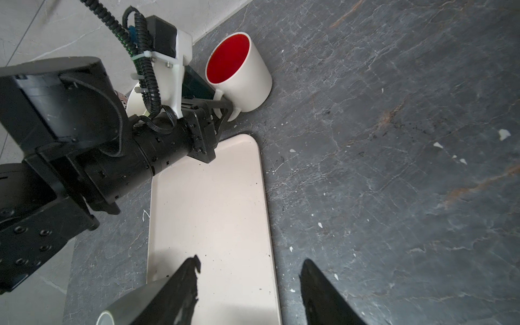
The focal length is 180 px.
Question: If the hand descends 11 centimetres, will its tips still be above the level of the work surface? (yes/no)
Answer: Yes.

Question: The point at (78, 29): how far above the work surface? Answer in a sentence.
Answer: It's 16.1 centimetres up.

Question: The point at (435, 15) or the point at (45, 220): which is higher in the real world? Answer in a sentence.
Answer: The point at (45, 220) is higher.

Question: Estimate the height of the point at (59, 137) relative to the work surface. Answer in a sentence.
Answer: Its height is 22.3 centimetres.

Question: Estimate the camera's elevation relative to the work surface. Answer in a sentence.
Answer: It's 26.5 centimetres up.

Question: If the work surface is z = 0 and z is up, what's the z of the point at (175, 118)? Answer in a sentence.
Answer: It's 14.0 centimetres up.

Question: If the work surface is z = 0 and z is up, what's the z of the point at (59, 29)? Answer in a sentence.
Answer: Its height is 18.3 centimetres.

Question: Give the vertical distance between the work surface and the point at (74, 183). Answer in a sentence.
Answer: Its height is 20.2 centimetres.

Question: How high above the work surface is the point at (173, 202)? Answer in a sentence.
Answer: It's 0.0 centimetres up.

